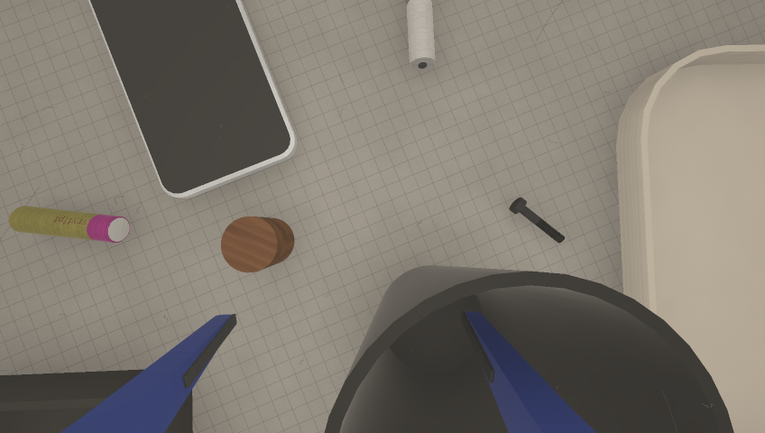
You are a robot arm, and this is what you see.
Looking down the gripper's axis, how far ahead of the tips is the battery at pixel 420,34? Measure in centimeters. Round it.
8 cm.
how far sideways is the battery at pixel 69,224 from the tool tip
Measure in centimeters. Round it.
15 cm to the left, approximately.
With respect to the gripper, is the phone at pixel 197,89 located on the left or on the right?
Should be left.
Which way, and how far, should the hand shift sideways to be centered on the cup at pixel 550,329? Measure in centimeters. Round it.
Something like 7 cm to the right.
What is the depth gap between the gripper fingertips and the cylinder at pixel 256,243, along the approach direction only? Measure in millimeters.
Approx. 34 mm.
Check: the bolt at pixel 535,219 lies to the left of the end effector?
No.
